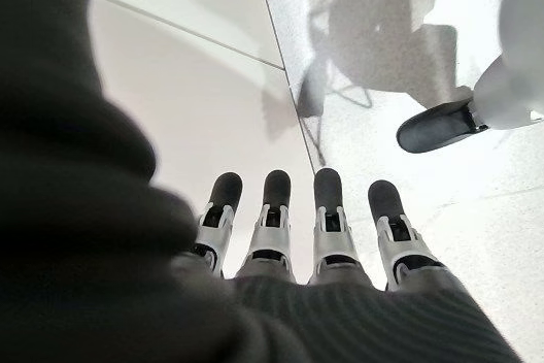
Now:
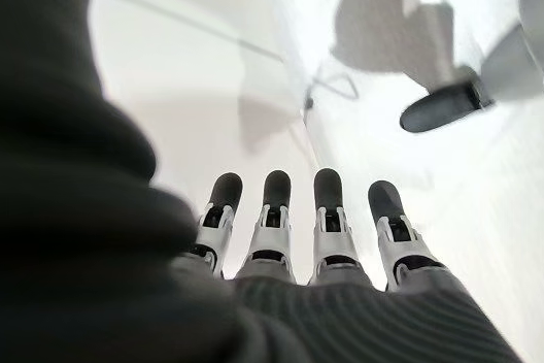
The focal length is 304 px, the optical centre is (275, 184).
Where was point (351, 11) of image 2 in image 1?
[356, 27]
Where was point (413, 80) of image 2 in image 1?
[413, 99]
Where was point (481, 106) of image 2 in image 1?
[476, 130]
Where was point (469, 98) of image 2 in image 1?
[465, 120]
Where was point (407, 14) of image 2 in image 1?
[412, 32]
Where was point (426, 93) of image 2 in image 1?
[423, 111]
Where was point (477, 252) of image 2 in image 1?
[466, 271]
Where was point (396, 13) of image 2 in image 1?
[399, 31]
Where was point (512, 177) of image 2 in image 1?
[505, 200]
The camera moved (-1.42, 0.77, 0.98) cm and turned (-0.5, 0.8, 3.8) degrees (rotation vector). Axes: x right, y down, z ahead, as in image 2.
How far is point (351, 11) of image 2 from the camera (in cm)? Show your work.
Match in image 1: (356, 27)
Lens distortion: small
With the camera's turn undone = (356, 27) rotated by (0.5, -0.8, -3.8) degrees = (341, 19)
Parallax in x = 341 − 351 = -10 px
Pixels from centre = 341 − 275 = 66 px
Depth = (focal length × move right − pixels from centre × move ahead) ÷ parallax = (304 × (-1.42) − 66 × 0.98) ÷ (-10) = (-431.68 − 64.68) ÷ (-10) = -496.36 ÷ (-10) = 49.6 cm
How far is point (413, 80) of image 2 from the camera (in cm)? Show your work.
Match in image 1: (413, 99)
Lens distortion: small
With the camera's turn undone = (413, 99) rotated by (0.5, -0.8, -3.8) degrees = (402, 88)
Parallax in x = 402 − 413 = -11 px
Pixels from centre = 402 − 275 = 127 px
Depth = (focal length × move right − pixels from centre × move ahead) ÷ parallax = (304 × (-1.42) − 127 × 0.98) ÷ (-11) = (-431.68 − 124.46) ÷ (-11) = -556.14 ÷ (-11) = 50.6 cm
